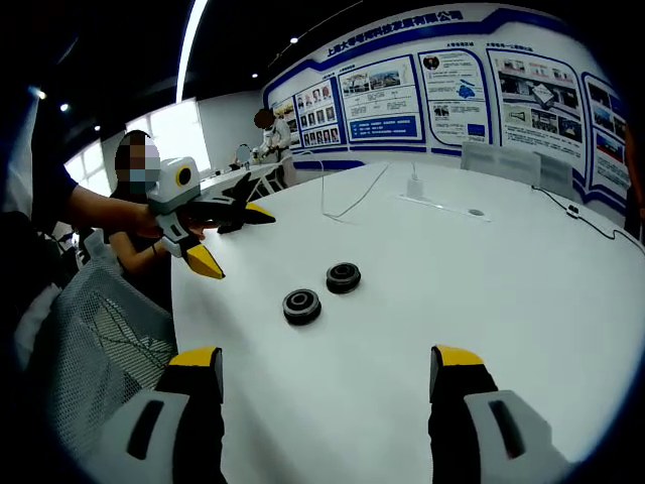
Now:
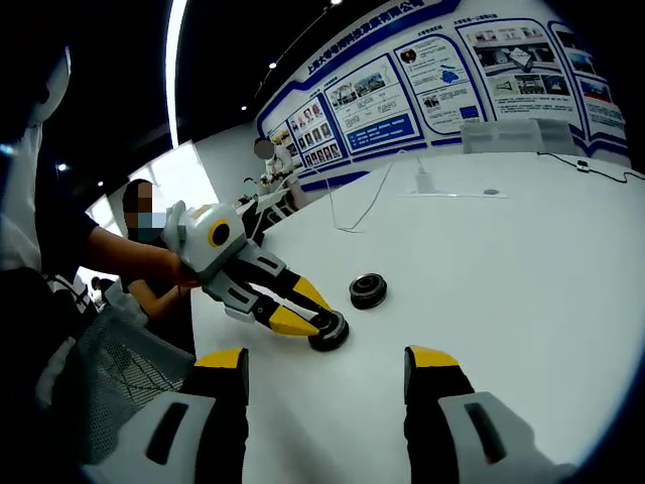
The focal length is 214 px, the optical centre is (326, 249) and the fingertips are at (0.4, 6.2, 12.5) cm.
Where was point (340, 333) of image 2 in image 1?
[313, 311]
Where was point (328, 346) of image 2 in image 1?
[299, 321]
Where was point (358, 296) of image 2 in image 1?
[333, 281]
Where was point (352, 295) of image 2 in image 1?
[328, 279]
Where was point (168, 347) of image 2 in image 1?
[145, 301]
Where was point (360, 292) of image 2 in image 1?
[336, 278]
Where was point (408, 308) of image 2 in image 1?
[378, 300]
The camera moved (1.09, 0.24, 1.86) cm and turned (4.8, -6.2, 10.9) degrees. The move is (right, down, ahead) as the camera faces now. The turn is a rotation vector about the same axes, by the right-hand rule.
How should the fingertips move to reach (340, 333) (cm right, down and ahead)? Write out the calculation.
In image 1: (313, 311)
Lens distortion: small
With the camera's turn undone = (313, 311) rotated by (-4.8, 6.2, -10.9) degrees = (350, 330)
Disparity in x = 350 − 340 = 10 px
Pixels from centre = 350 − 326 = 24 px
Depth = (focal length × move right − pixels from centre × move ahead) ÷ disparity = (214 × 1.09 − 24 × 1.86) ÷ 10 = (233.26 − 44.64) ÷ 10 = 188.62 ÷ 10 = 18.9 cm
Right of the camera ≈ 1.3 cm
Down from the camera ≈ 7.8 cm
From the fingertips = (right, down, depth) − fingertips = (1.3, 7.8, 18.9) − (0.4, 6.2, 12.5) = (0.9, 1.6, 6.4) cm
Between the fingers? no
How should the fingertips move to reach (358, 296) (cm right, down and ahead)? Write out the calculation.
In image 1: (333, 281)
Lens distortion: small
With the camera's turn undone = (333, 281) rotated by (-4.8, 6.2, -10.9) degrees = (364, 296)
Disparity in x = 364 − 358 = 6 px, too small to triangulate
Depth by eye ≈ 23.0 cm
Right of the camera ≈ 3.5 cm
Down from the camera ≈ 5.2 cm
From the fingertips = (right, down, depth) − fingertips = (3.5, 5.2, 23.0) − (0.4, 6.2, 12.5) = (3.1, -1.0, 10.5) cm
Between the fingers? no
